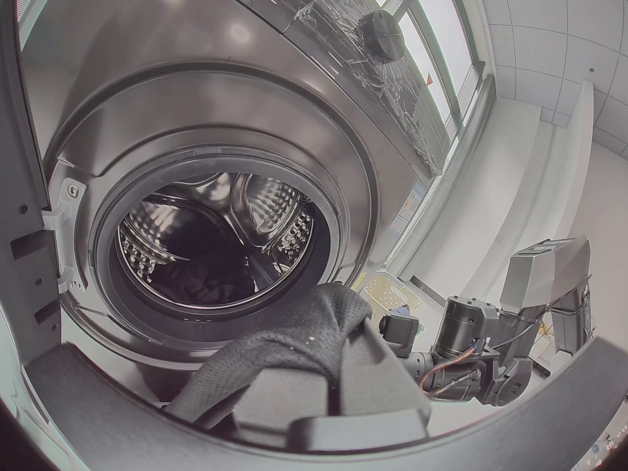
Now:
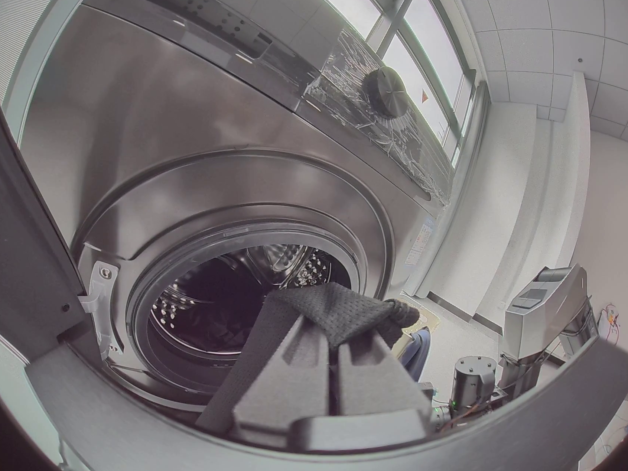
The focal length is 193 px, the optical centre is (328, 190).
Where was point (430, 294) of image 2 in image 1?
[413, 278]
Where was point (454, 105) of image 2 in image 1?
[458, 94]
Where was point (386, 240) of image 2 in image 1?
[372, 197]
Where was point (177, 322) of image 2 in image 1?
[154, 276]
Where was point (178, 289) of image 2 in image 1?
[159, 243]
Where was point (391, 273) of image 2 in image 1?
[375, 238]
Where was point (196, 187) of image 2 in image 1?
[173, 98]
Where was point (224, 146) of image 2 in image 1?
[206, 57]
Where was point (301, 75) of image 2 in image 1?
[293, 0]
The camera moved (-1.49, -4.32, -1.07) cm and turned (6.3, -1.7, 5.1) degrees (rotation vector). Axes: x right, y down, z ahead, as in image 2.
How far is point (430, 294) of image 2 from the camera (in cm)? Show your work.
Same point in image 1: (413, 278)
Lens distortion: too large to triangulate
Depth by eye ≈ 192.8 cm
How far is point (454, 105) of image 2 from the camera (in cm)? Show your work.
Same point in image 1: (458, 94)
Lens distortion: too large to triangulate
Depth by eye ≈ 191.8 cm
